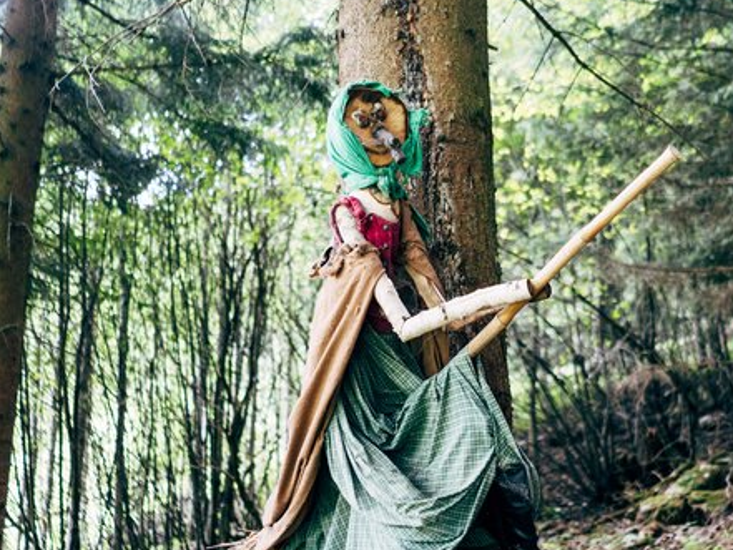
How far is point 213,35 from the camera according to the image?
627 centimetres

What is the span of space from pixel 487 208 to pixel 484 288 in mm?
363

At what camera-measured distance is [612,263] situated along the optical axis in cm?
750

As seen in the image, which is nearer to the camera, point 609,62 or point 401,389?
point 401,389

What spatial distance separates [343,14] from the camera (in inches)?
121

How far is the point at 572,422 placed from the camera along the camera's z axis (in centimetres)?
1003

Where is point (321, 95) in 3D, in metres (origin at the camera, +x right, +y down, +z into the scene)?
(-0.28, -1.14, 5.72)

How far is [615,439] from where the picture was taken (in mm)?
9043

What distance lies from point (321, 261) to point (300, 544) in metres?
0.84

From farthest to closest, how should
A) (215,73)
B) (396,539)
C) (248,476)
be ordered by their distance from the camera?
(248,476) > (215,73) > (396,539)

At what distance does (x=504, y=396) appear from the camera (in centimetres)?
279

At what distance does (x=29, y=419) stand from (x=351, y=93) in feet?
17.8

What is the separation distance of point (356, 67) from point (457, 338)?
966 millimetres

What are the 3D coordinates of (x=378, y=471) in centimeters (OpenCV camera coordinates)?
(3, 54, 242)

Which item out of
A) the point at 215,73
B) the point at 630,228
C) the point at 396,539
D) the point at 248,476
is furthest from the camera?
the point at 630,228

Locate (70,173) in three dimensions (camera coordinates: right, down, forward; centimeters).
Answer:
(-206, -70, 641)

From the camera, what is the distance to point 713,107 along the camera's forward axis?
7218 millimetres

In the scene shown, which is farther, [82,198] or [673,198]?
[673,198]

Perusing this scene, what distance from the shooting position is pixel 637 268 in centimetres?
743

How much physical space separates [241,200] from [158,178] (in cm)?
93

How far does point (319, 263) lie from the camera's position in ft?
8.80

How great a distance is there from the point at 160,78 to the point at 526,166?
5.29 m

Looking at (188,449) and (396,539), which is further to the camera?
(188,449)
